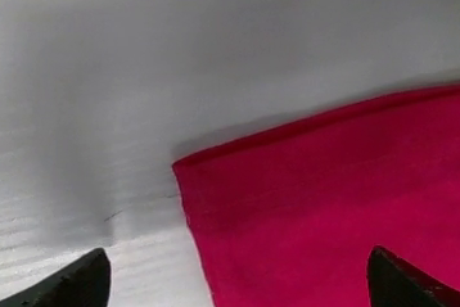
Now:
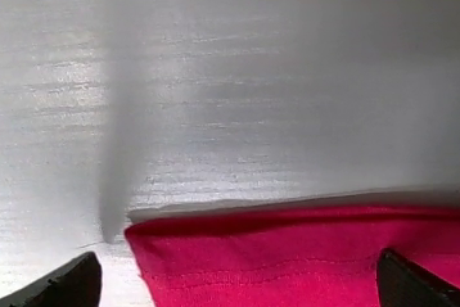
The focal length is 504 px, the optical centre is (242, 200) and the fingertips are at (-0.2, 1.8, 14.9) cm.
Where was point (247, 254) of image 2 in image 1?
[277, 175]
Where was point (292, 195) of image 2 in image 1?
[310, 100]
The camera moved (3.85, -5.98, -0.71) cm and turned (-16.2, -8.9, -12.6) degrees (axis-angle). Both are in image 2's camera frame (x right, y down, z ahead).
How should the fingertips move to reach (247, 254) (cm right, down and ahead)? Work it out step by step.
Match in image 1: (277, 175)
Lens distortion: small
With the camera's turn undone = (277, 175) rotated by (16.2, 8.9, 12.6) degrees = (383, 43)
Disparity in y = 43 - 254 = -211 px
Pixels from centre = 43 - 200 = -157 px
Depth = (focal length * move down - pixels from centre * move ahead) / disparity = (504 * (-5.98) - (-157) * (-0.71)) / (-211) = (-3013.92 - 111.47) / (-211) = -3125.39 / (-211) = 14.8 cm
Right of the camera = (x - centre x) * depth / focal length = (247 - 242) * 14.8 / 504 = 0.1 cm
Down from the camera = (y - centre y) * depth / focal length = (254 - 200) * 14.8 / 504 = 1.6 cm
Offset = (right, down, depth) - fingertips = (0.1, 1.6, 14.8) - (-0.2, 1.8, 14.9) = (0.3, -0.2, -0.1) cm
Between the fingers? yes
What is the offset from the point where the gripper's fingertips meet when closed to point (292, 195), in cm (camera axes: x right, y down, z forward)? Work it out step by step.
Match in image 1: (310, 100)
Lens distortion: small
With the camera's turn undone = (310, 100) rotated by (16.2, 8.9, 12.6) degrees = (444, -38)
Disparity in y = -38 - 195 = -233 px
Pixels from centre = -38 - 200 = -238 px
Depth = (focal length * move down - pixels from centre * move ahead) / disparity = (504 * (-5.98) - (-238) * (-0.71)) / (-233) = (-3013.92 - 168.98) / (-233) = -3182.9 / (-233) = 13.7 cm
Right of the camera = (x - centre x) * depth / focal length = (292 - 242) * 13.7 / 504 = 1.4 cm
Down from the camera = (y - centre y) * depth / focal length = (195 - 200) * 13.7 / 504 = -0.1 cm
Offset = (right, down, depth) - fingertips = (1.4, -0.1, 13.7) - (-0.2, 1.8, 14.9) = (1.6, -1.9, -1.2) cm
Between the fingers? no
